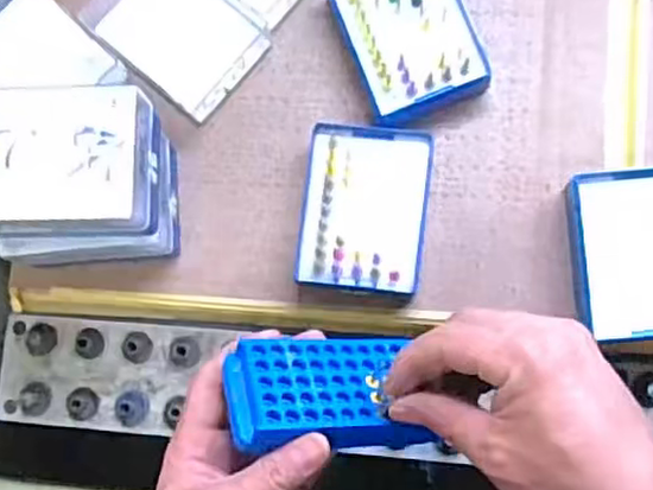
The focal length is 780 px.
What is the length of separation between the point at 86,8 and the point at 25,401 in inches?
10.91

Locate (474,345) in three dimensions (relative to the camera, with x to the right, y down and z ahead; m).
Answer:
(0.066, 0.046, 0.348)

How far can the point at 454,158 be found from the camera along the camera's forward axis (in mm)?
526

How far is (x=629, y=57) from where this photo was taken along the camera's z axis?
0.53 m

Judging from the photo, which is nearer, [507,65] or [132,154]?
[132,154]

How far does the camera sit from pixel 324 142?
508 mm

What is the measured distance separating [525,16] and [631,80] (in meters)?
0.08

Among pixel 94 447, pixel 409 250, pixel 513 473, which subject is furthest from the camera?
pixel 94 447

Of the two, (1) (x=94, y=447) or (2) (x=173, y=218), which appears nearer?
(2) (x=173, y=218)

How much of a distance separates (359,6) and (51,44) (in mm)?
213

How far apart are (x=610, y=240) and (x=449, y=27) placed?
6.68 inches

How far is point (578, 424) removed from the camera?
12.80 inches

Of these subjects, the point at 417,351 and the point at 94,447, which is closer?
the point at 417,351

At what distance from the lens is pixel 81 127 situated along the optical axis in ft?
1.46

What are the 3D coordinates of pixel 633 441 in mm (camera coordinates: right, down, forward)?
(131, 84, 330)

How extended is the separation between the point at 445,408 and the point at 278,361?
92 mm

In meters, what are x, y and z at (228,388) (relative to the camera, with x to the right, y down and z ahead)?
(-0.051, 0.075, 0.399)

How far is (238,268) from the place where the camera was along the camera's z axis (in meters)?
0.53

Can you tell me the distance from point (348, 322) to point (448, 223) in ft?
0.31

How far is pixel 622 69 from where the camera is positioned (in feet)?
1.73

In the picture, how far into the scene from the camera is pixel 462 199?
522mm

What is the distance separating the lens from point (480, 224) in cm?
51.9

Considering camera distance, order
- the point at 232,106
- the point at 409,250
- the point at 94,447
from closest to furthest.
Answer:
the point at 409,250
the point at 232,106
the point at 94,447
